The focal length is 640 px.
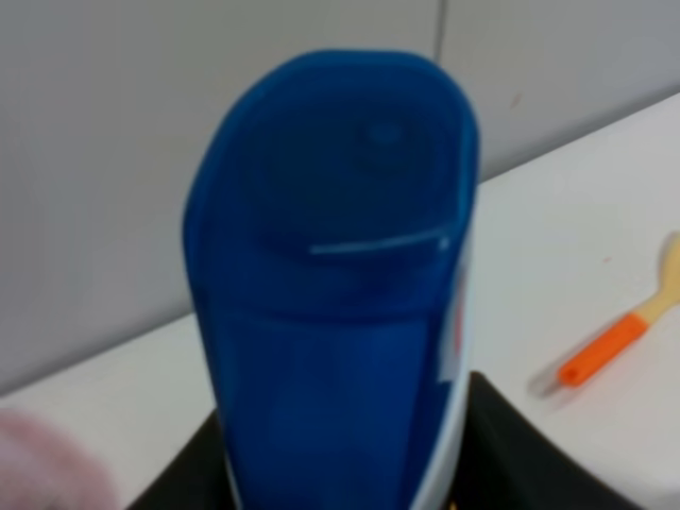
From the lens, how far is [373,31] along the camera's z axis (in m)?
0.371

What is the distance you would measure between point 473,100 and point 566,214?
0.108 metres

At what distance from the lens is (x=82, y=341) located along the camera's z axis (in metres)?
0.406

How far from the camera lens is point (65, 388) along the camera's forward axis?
37.6 cm

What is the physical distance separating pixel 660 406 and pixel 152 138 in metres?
0.314

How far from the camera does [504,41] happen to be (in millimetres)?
418

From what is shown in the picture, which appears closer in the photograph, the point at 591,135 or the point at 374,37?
the point at 374,37

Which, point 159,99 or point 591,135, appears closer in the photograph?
point 159,99

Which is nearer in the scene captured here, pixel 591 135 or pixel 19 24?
pixel 19 24

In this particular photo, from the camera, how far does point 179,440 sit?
351 mm

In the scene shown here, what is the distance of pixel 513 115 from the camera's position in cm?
48.2

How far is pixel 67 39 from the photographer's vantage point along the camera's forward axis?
28.6 cm

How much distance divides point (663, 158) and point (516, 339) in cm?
22.1

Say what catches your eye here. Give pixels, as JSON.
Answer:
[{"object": "blue cap", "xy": [335, 265]}]

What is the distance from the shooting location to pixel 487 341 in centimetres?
39.4

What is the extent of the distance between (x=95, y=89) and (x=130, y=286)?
139 mm

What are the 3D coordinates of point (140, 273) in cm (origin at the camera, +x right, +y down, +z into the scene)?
(-12.4, 1.4, 40.4)

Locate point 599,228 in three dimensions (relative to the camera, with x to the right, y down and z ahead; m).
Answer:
(0.183, -0.015, 0.458)
